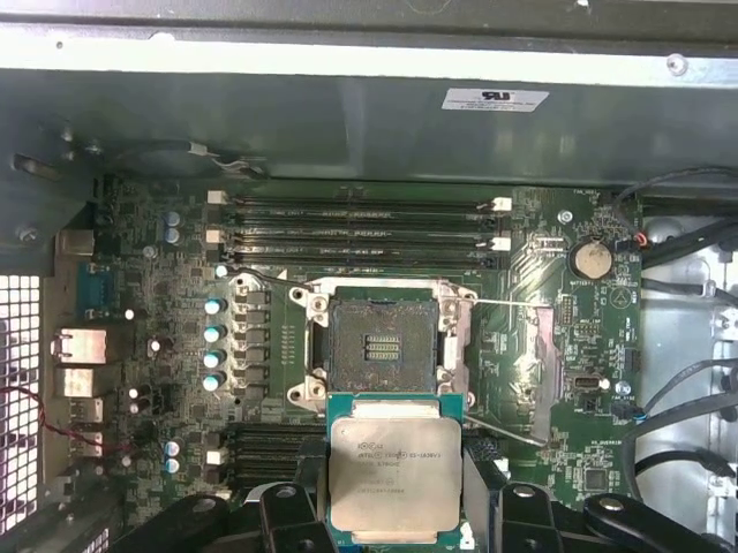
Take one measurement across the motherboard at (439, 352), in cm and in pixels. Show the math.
True size ≈ 28.3 cm
Endpoints: (129, 352), (638, 352)
Size in the image = 638 - 129 = 509 px
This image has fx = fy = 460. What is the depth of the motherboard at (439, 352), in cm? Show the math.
Depth = focal length * true size / size in the image = 460 * 28.3 / 509 = 25.6 cm
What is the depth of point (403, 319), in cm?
25.0
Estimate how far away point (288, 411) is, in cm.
25.3
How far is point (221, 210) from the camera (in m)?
0.24
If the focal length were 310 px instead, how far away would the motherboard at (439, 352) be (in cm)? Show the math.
Depth = focal length * true size / size in the image = 310 * 28.3 / 509 = 17.2 cm
